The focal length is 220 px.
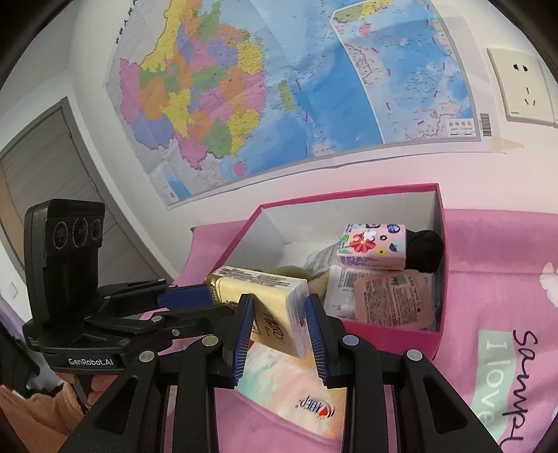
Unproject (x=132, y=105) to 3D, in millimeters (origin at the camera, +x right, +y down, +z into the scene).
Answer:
(-452, -427, 433)

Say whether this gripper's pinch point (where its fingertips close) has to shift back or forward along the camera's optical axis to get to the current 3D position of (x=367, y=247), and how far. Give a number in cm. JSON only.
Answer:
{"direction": "forward", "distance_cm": 7.7}

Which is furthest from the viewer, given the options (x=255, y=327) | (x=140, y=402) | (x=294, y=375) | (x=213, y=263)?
(x=213, y=263)

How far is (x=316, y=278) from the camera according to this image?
0.835ft

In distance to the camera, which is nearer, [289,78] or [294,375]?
[294,375]

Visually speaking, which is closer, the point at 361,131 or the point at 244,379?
the point at 244,379

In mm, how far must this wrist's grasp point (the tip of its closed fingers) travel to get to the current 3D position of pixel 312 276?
143

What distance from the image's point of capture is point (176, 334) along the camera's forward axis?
106mm

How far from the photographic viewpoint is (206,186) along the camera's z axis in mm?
505

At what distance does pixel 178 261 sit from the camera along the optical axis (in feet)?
3.998

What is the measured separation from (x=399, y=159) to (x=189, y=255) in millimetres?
607

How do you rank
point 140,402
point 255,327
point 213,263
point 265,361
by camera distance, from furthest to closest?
point 213,263
point 265,361
point 255,327
point 140,402

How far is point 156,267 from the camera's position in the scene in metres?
1.352

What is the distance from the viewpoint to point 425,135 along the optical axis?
188 millimetres

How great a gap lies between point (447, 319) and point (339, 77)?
1.003 ft

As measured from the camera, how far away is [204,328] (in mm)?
116

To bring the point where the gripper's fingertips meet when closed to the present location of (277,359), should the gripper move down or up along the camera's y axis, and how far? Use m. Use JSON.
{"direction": "down", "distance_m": 0.071}

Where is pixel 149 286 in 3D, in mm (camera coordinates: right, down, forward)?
(-116, 36, 162)

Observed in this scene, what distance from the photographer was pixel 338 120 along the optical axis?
239 mm

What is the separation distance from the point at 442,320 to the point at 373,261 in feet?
0.343

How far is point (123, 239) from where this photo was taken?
117.1cm

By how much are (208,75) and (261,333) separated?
39.7 centimetres

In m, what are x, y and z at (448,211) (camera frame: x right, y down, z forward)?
(0.223, -0.045, 0.220)

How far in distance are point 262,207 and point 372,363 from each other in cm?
32.8

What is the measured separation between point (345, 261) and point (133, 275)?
1484 millimetres

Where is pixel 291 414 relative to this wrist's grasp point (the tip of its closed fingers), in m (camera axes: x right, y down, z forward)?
(0.007, 0.101, 0.006)
